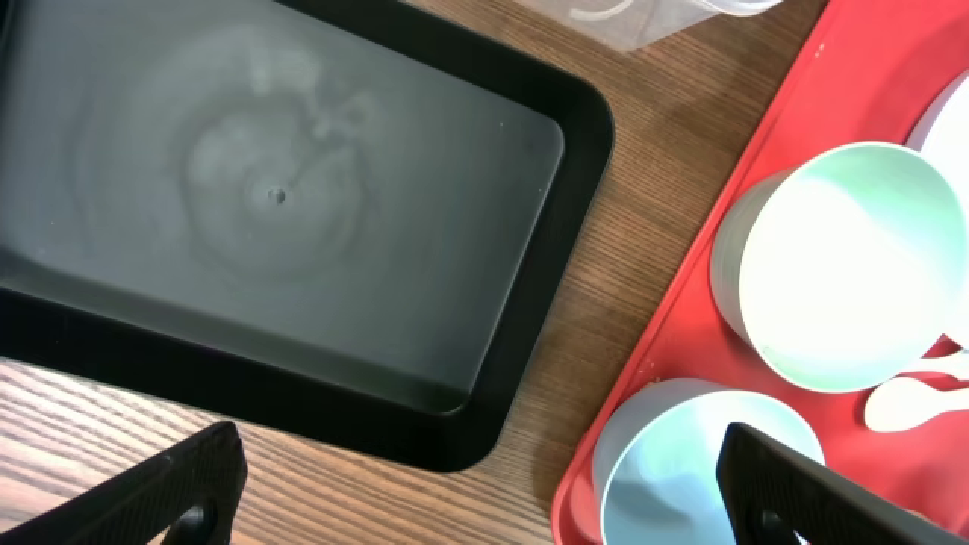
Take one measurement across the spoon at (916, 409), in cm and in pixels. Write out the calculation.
Real size ≈ 2.9 cm
Opposite edges: (916, 380), (916, 426)
Apparent size = 426 - 380 = 46 px
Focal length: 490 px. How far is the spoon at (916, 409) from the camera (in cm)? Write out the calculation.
Distance from the camera = focal length × real size / apparent size = 490 × 2.9 / 46 = 30.9 cm
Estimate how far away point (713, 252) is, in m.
0.26
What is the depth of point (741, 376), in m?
0.28
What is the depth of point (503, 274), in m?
0.26
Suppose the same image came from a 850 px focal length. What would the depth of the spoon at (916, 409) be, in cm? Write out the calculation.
Distance from the camera = focal length × real size / apparent size = 850 × 2.9 / 46 = 53.6 cm
